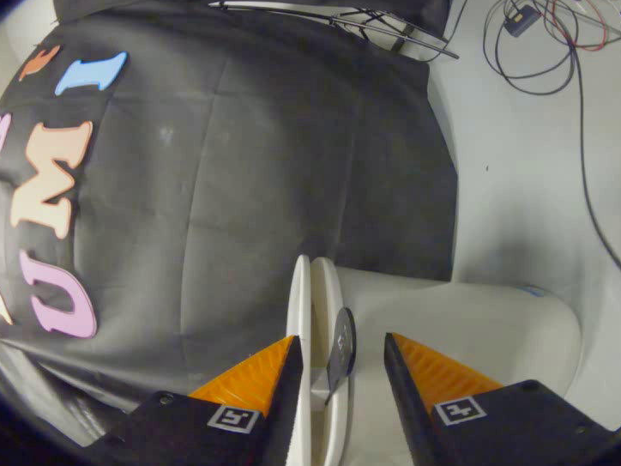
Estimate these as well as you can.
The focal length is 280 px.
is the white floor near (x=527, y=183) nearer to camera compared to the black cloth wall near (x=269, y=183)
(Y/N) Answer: Y.
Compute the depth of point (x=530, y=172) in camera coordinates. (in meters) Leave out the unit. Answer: 0.377
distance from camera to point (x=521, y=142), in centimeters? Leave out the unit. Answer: 39.5
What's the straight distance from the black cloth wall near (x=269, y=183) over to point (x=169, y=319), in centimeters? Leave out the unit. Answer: 45.1
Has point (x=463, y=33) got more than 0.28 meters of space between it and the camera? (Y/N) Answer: Y.
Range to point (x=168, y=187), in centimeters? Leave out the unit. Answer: 55.4
